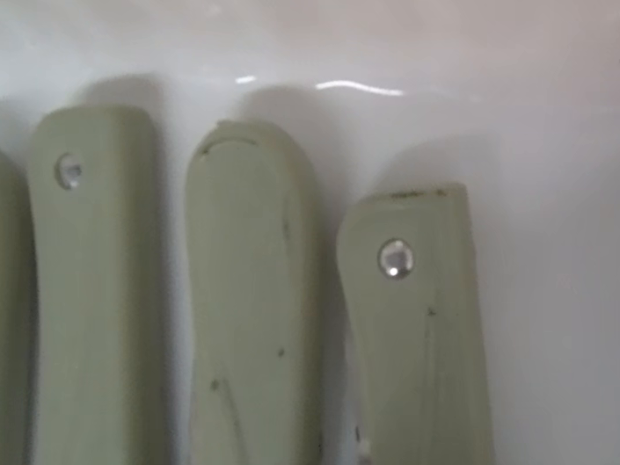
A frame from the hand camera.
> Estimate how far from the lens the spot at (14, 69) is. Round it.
0.12 m.
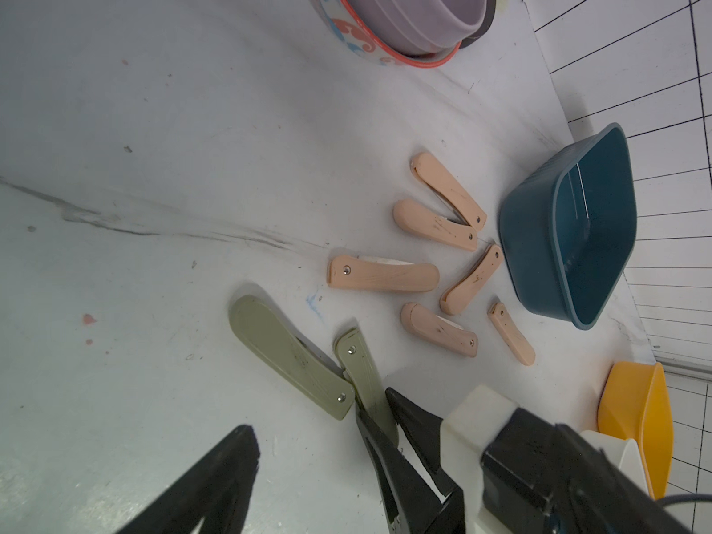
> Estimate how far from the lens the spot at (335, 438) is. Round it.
0.21 m.
